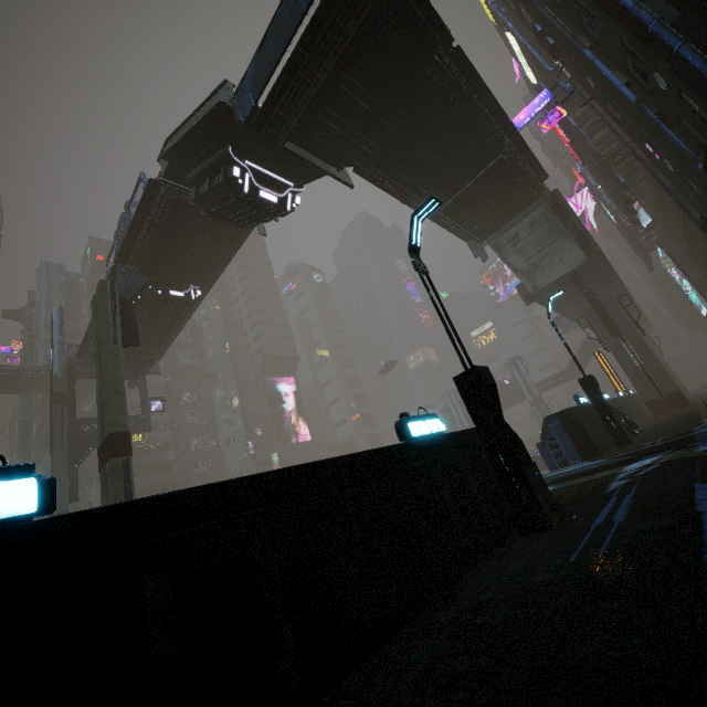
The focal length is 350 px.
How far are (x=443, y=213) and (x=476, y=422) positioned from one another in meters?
16.4

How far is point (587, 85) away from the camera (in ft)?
58.4

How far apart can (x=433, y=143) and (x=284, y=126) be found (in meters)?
6.90

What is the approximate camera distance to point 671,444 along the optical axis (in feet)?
33.0

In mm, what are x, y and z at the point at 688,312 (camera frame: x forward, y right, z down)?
(78500, 74452, -9199)

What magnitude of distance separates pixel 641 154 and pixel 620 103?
579 inches

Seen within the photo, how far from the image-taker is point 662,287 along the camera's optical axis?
73.9m

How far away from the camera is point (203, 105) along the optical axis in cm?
1395

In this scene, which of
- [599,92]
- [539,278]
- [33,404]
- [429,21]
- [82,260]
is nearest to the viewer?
[429,21]

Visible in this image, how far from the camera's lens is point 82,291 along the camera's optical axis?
57.6 m

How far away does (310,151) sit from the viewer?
14000mm

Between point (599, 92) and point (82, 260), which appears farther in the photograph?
point (82, 260)

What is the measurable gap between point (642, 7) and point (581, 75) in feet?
43.7

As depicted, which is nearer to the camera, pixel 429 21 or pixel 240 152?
pixel 429 21

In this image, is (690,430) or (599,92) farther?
(599,92)

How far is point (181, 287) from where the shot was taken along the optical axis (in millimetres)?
21469

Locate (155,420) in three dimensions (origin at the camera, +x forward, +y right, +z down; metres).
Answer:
(52.44, -29.41, 9.91)

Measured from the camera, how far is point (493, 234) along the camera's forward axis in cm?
2489

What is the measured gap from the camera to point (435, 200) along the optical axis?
7977mm

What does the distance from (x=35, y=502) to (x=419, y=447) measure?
4.85 meters

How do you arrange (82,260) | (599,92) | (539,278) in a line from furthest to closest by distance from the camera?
(82,260) → (539,278) → (599,92)

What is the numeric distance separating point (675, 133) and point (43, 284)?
70.4 m

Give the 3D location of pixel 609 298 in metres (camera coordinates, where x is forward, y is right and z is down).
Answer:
(27.09, 19.60, -4.19)
